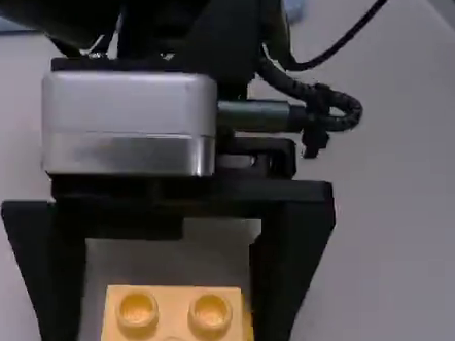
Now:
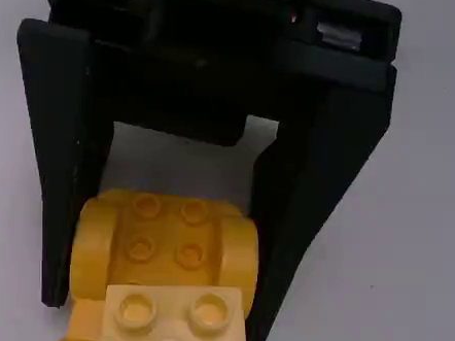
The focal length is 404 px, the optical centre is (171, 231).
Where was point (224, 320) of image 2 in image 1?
moved
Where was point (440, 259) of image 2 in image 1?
[375, 299]
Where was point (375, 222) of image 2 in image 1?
[318, 278]
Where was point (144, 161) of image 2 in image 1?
[128, 264]
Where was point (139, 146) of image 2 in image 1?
[122, 253]
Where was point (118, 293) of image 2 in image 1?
moved
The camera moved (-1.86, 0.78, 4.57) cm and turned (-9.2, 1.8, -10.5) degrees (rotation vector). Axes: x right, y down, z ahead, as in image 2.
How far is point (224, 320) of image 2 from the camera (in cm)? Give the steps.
In image 1: it moved, so can't triangulate
Estimated depth ≈ 8.7 cm
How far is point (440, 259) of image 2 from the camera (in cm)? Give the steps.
In image 1: (375, 299)
Lens distortion: small
Corrected for the turn = (375, 299) rotated by (9.2, -1.8, 10.5) degrees = (346, 267)
Disparity in x = 346 - 440 = -94 px
Pixels from centre = 346 - 171 = 175 px
Depth = (focal length × move right - pixels from centre × move ahead) / disparity = (404 × (-1.86) - 175 × 4.57) / (-94) = (-751.44 - 799.75) / (-94) = -1551.19 / (-94) = 16.5 cm
